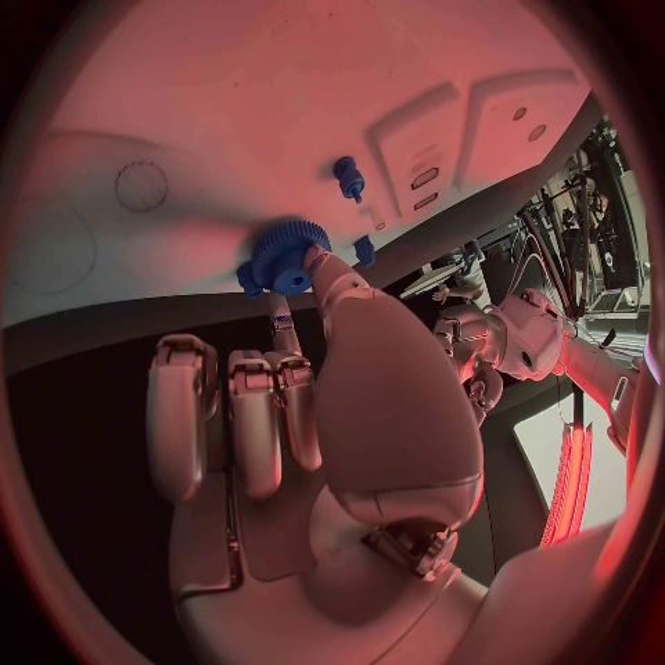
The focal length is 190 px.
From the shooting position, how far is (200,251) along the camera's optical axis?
0.099 m

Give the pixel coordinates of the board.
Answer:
[209, 112]

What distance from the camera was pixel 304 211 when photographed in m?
0.116

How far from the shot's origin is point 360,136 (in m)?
0.074

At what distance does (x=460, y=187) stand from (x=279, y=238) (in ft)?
0.591

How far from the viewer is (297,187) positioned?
0.093 meters

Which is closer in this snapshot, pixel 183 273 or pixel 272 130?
pixel 272 130

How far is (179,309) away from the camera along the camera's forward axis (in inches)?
6.24

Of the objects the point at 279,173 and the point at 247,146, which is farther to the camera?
the point at 279,173

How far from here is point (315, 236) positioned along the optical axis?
0.120 m

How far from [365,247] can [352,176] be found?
105mm

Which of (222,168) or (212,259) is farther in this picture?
(212,259)

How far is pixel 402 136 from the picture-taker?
7.1 centimetres

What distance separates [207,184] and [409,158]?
0.362 ft

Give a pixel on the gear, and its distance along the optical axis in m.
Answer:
[284, 258], 0.120 m

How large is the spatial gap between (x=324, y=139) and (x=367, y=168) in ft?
0.127

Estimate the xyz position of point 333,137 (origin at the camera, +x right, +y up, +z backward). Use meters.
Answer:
(0.003, 0.075, -0.071)

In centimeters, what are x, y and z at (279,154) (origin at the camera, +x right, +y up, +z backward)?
(-2.2, 6.5, -6.9)

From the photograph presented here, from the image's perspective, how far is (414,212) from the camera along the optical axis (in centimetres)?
15.7
